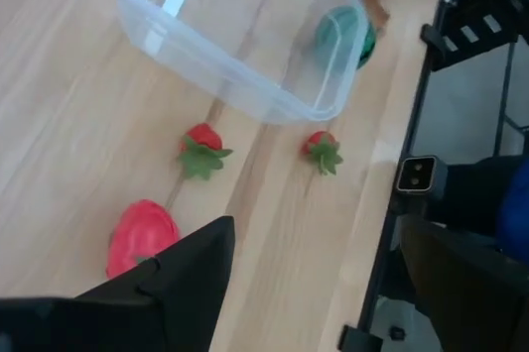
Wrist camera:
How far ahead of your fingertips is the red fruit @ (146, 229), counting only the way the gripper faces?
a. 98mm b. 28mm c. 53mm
a.
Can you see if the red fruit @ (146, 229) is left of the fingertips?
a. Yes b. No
a.
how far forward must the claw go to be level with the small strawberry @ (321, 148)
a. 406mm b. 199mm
b.
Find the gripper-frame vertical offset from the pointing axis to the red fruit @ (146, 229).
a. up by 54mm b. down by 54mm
b.
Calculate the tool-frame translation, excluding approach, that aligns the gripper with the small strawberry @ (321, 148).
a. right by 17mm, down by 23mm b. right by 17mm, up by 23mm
a.
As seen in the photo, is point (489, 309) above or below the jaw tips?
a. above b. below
b.
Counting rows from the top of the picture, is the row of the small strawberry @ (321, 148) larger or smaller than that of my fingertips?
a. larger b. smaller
b.
